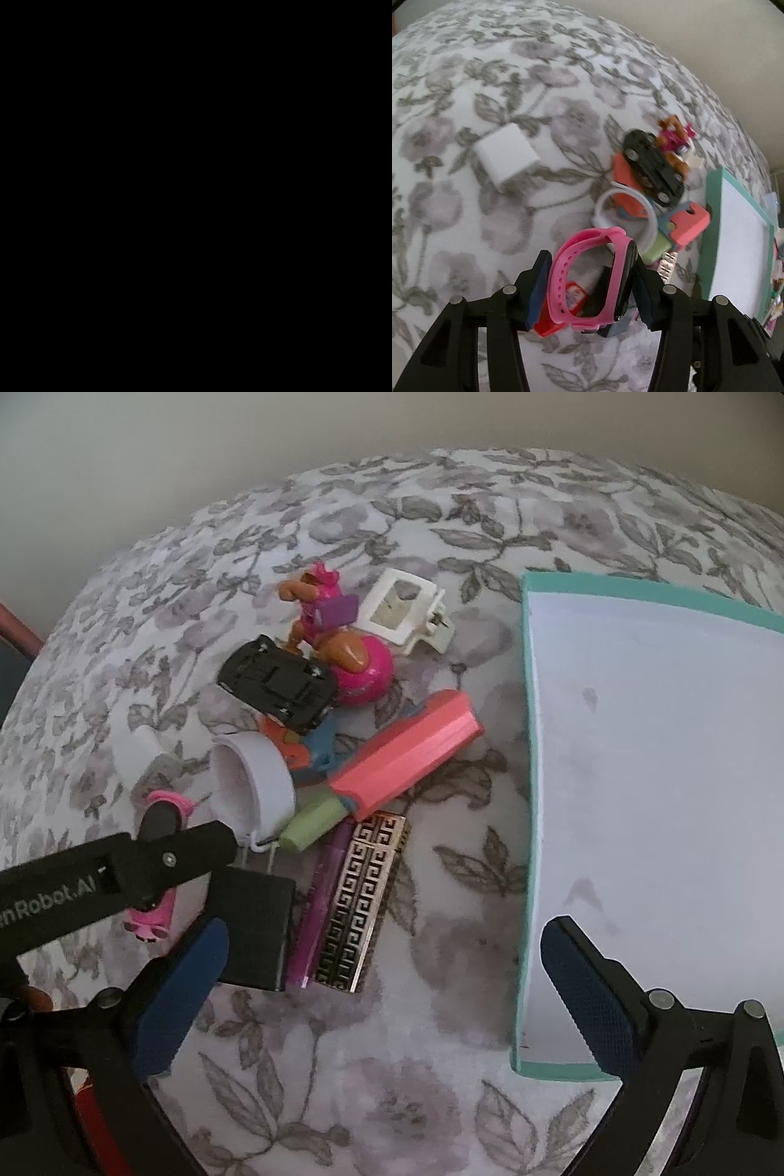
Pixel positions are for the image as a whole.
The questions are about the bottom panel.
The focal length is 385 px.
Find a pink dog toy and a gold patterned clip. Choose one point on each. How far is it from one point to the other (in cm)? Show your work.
Pink dog toy: pixel (337, 641), depth: about 16.9 cm
Gold patterned clip: pixel (359, 903), depth: about 15.6 cm
Offset across the image: about 11.9 cm
Depth offset = 16.9 - 15.6 = 1.3 cm
Distance = sqrt(offset across the image^2 + depth offset^2) = sqrt(11.9^2 + 1.3^2) = 12.0 cm
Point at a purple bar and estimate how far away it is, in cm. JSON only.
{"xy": [322, 908], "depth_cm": 16.0}
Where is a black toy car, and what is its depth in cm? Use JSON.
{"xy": [276, 681], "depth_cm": 16.8}
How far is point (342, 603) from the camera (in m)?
0.174
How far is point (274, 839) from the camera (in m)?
0.167
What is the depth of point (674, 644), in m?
0.159
